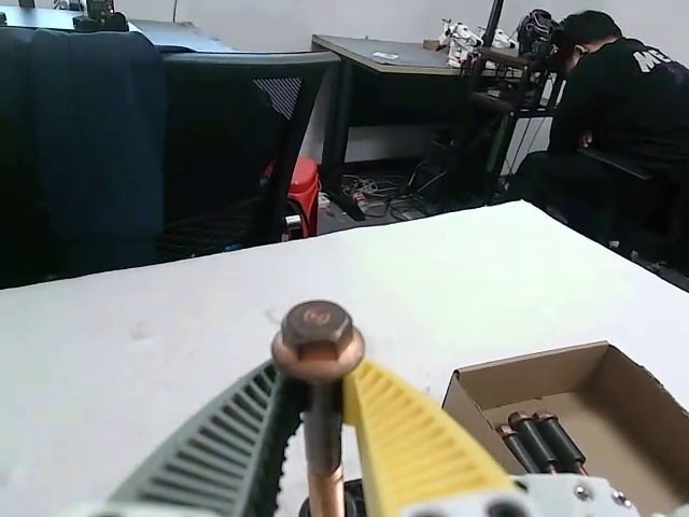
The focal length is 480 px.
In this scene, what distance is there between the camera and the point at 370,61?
2.085 m

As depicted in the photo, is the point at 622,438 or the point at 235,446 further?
the point at 622,438

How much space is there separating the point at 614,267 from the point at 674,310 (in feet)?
0.340

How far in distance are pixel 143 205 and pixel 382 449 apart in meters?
0.684

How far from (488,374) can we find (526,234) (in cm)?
42.0

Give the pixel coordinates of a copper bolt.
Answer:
[318,337]

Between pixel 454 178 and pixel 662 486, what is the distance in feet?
6.925

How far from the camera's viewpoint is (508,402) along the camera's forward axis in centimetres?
48.8

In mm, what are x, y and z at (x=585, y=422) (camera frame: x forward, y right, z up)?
(480, 235, -159)

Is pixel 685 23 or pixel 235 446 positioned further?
pixel 685 23

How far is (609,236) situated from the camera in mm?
1563

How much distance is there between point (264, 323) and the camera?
1.788ft

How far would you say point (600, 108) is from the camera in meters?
1.558

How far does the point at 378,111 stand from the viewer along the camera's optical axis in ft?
8.291

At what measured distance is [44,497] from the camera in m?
0.347

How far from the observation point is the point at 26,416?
1.353 ft

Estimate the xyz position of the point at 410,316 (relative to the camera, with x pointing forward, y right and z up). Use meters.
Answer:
(0.582, 0.077, -0.067)

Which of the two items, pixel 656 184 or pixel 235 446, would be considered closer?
pixel 235 446
